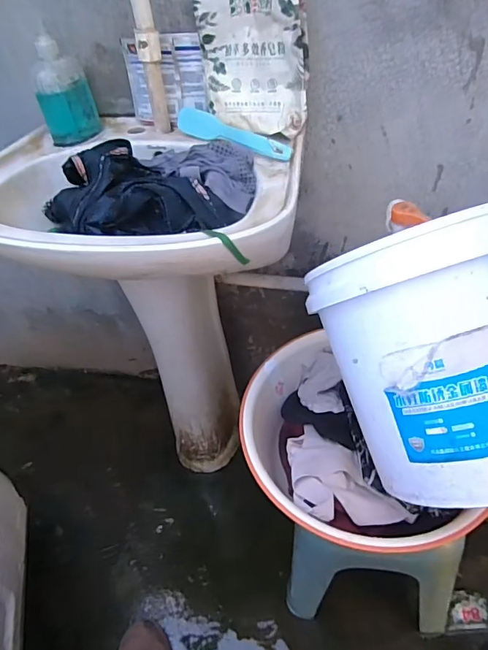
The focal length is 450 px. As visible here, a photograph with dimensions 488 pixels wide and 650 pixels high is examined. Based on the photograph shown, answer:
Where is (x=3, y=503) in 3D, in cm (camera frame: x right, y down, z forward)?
(-45.5, 33.7, 84.9)

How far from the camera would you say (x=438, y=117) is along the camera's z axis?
0.688 m

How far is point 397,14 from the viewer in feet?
1.994

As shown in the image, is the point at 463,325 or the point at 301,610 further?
the point at 301,610

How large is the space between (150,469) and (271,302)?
511 millimetres

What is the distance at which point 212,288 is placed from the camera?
33.47 inches

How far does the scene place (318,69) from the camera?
673mm

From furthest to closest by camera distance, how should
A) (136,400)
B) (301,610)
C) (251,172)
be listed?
1. (136,400)
2. (301,610)
3. (251,172)

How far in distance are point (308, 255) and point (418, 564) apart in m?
0.567

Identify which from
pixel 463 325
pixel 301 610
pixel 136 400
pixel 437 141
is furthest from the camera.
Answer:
pixel 136 400

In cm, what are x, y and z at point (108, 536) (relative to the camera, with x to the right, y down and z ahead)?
(-31.5, 49.1, 104.4)

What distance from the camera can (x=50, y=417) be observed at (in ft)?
4.240

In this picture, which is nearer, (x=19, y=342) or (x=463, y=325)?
(x=463, y=325)

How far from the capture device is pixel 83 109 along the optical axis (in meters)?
0.715

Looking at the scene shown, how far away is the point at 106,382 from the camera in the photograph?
1.377m

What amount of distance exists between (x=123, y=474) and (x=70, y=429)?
0.239 m

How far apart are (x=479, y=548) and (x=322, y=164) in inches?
33.03

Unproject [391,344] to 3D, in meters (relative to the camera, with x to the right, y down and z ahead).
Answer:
(0.141, 0.019, 0.431)

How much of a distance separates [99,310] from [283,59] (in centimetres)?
73.4

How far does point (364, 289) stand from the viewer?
421 mm

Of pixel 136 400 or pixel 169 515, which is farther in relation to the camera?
pixel 136 400

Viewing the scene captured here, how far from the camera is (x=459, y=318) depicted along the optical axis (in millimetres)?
404

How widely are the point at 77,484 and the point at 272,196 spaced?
0.932 metres
